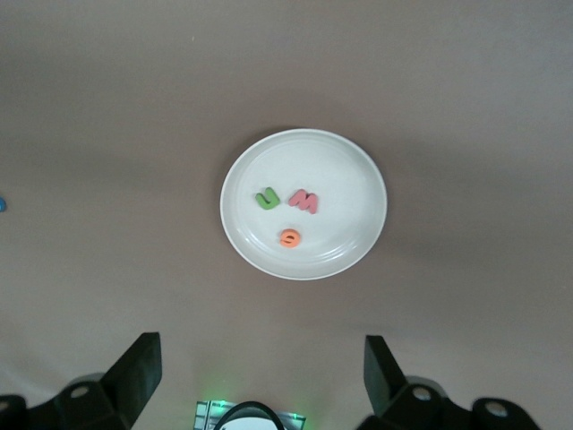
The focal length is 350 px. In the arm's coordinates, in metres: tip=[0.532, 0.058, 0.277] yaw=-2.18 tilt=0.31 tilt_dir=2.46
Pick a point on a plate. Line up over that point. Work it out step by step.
Plate: pixel (315, 161)
Going straight down, the gripper lands at: (282, 170)
Gap right in the picture ≈ 0.040 m
Gap up in the picture ≈ 0.011 m
Picture right, in the arm's axes = (cos(yaw), sin(yaw)) = (cos(-2.18), sin(-2.18)) = (-0.572, -0.820)
Picture up, in the arm's axes = (-sin(yaw), cos(yaw)) = (0.820, -0.572)
Move = gap right × picture right + gap up × picture up = 0.040 × (-0.572, -0.820) + 0.011 × (0.820, -0.572) = (-0.014, -0.039) m
Goal = tip + move = (0.532, 0.058) + (-0.014, -0.039) = (0.518, 0.019) m
Distance to move = √((-0.014)² + (-0.039)²) = 0.041 m
Lined up to begin with (within 0.02 m)? 0.041 ≥ 0.02, so no
